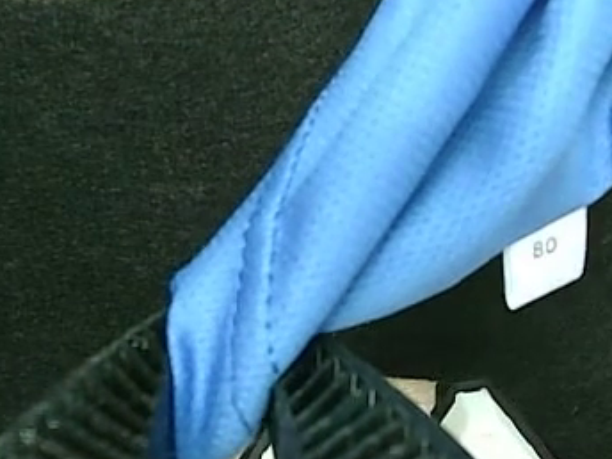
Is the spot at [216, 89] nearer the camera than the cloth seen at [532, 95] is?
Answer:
no
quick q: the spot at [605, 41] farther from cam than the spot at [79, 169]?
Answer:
no
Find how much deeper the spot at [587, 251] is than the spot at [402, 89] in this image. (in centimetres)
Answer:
about 12.4 cm
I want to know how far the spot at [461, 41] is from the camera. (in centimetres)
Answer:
about 12.0 cm
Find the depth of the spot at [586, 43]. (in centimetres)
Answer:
about 12.6 cm
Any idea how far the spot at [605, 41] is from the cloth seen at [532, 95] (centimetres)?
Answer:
about 1.4 cm
